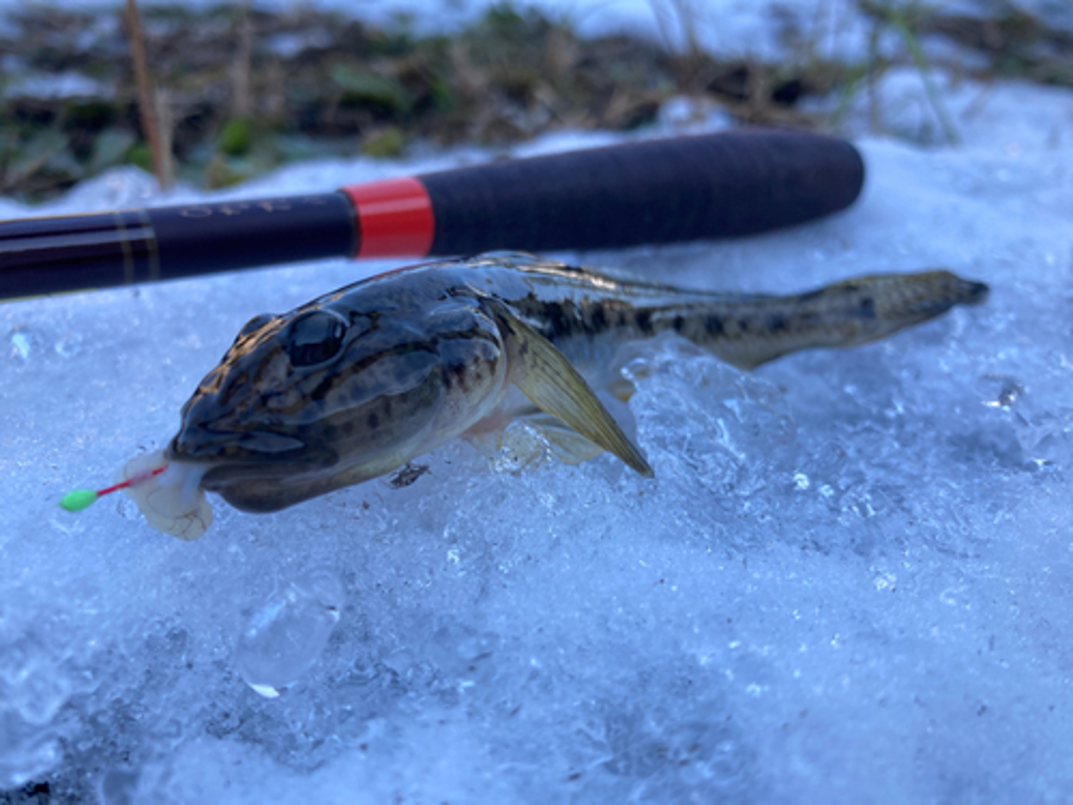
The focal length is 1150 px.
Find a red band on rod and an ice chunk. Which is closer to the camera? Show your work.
Red band on rod: at (393, 217), depth ≈ 27.0 cm
Ice chunk: at (290, 632), depth ≈ 19.1 cm
Comparison: 19.1 < 27.0
Closer: ice chunk
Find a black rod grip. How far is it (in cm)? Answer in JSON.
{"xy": [647, 194], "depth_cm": 30.0}
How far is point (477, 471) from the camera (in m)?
0.222
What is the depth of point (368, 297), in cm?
20.6
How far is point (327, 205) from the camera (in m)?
0.265
